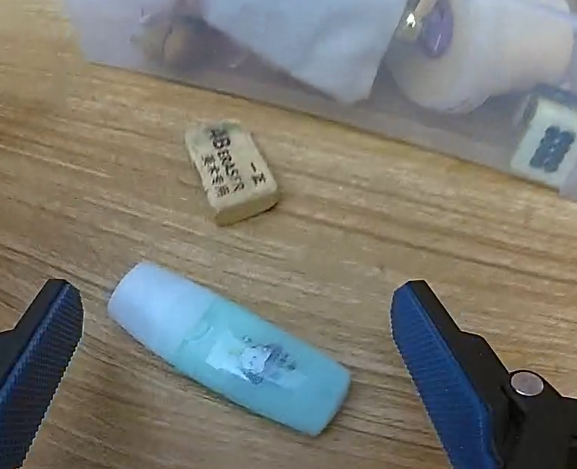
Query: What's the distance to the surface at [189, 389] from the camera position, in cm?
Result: Roughly 12.8 centimeters.
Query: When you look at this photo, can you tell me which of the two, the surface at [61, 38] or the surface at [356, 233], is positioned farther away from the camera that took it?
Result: It would be the surface at [61, 38].
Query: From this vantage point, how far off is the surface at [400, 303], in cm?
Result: Close to 11.6 centimeters.
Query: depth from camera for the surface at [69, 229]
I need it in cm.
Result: I'd estimate 15.7 centimeters.
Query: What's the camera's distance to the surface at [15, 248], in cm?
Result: The surface at [15, 248] sits about 15.2 centimeters away.
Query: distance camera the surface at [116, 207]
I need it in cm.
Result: 16.3 centimeters or so.
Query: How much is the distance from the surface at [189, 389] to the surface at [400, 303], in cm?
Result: The distance is about 6.3 centimeters.
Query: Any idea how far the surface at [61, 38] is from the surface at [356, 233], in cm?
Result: It's about 20.2 centimeters.
